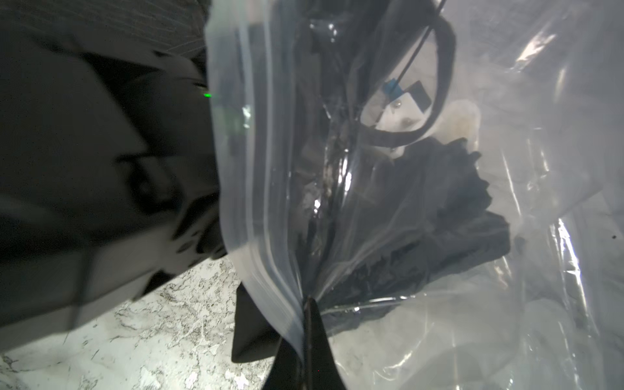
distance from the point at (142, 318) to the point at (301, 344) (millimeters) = 264
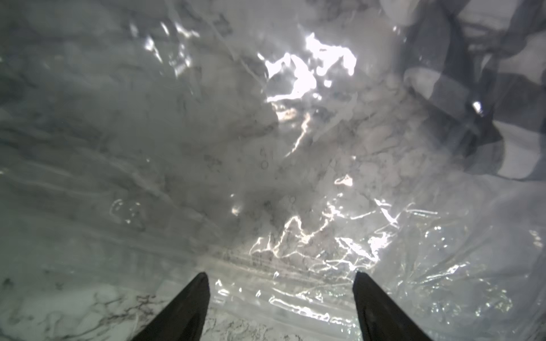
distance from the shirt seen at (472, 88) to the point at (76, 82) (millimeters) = 287
